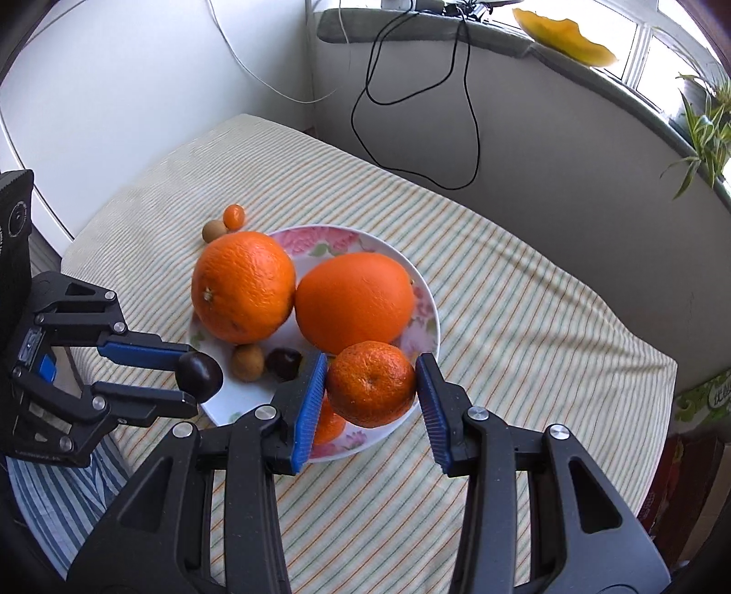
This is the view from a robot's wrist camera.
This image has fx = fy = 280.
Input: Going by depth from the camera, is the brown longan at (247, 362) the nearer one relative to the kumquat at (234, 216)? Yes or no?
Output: Yes.
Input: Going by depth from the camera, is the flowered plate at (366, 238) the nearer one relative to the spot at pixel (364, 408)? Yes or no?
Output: No.
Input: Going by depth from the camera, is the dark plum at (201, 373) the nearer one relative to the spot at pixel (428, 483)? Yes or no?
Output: Yes.
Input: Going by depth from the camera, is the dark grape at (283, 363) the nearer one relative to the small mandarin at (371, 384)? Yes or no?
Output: No.
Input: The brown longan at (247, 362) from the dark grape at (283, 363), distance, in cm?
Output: 2.6 centimeters.
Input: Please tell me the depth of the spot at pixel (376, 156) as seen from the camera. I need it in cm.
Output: 55.3 centimeters.
